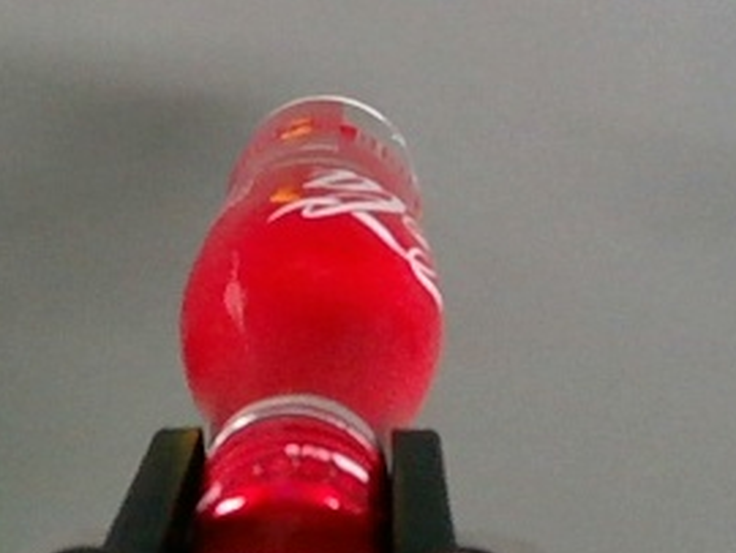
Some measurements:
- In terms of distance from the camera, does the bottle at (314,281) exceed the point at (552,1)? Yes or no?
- No
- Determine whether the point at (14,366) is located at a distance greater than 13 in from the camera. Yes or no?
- Yes
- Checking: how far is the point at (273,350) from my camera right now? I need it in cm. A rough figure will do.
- 18 cm
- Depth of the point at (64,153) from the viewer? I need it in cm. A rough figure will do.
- 52 cm
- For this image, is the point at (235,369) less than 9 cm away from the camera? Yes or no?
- No
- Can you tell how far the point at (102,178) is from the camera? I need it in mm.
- 529 mm
